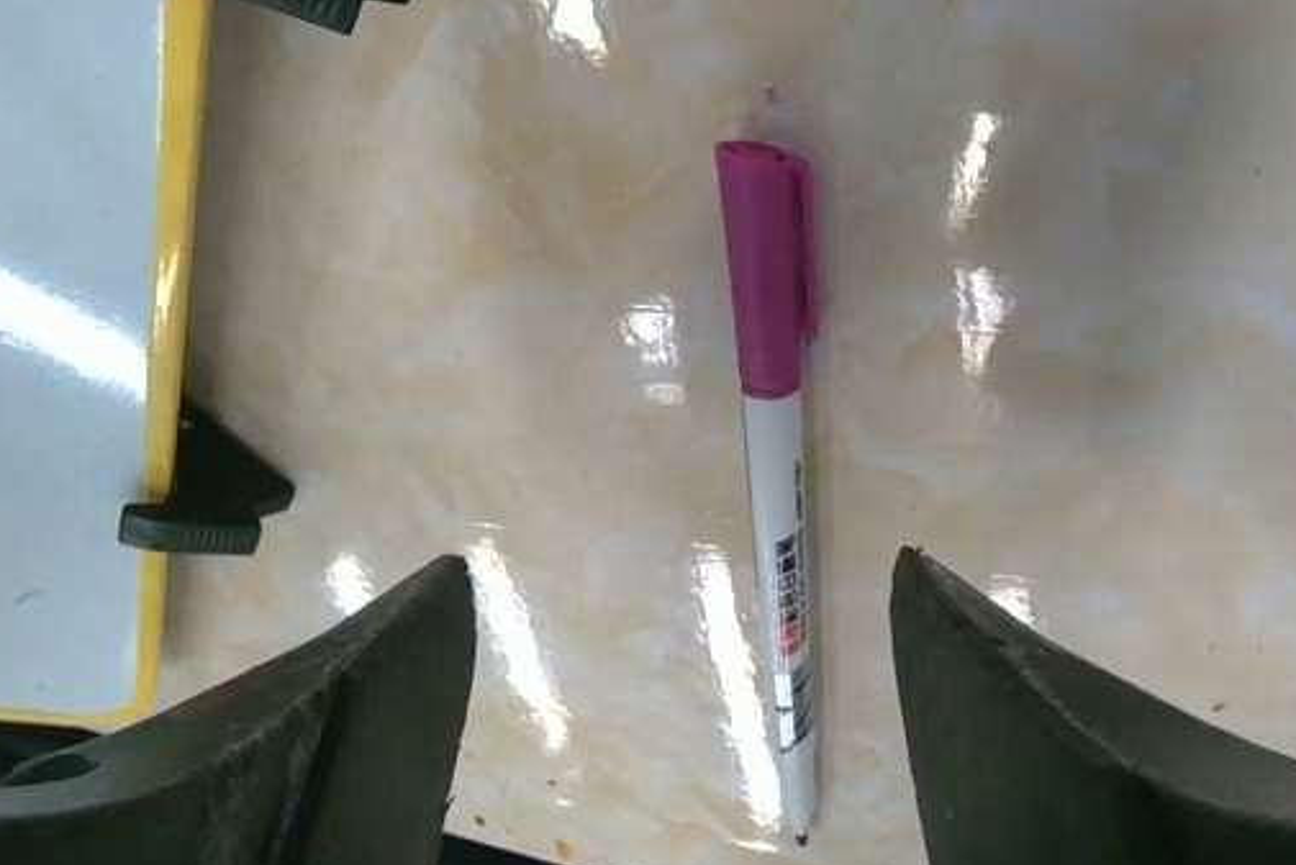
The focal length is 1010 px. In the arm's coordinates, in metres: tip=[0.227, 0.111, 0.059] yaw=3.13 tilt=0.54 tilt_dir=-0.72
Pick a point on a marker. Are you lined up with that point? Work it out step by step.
Marker: at (778, 506)
Spot straight below the gripper: (788, 438)
Error right in the image ~ -0.001 m
Error up in the image ~ -0.015 m
Image right, in the arm's axes = (cos(yaw), sin(yaw)) = (cos(3.13), sin(3.13)) = (-1.000, 0.012)
Image up, in the arm's axes = (-sin(yaw), cos(yaw)) = (-0.012, -1.000)
Move = error right * image right + error up * image up = -0.001 * (-1.000, 0.012) + (-0.015) * (-0.012, -1.000) = (0.001, 0.015) m
New position = tip + move = (0.227, 0.111) + (0.001, 0.015) = (0.228, 0.126) m
Length of the move = sqrt(0.001**2 + 0.015**2) = 0.015 m
Lined up (within 0.02 m)? 0.015 < 0.02, so yes
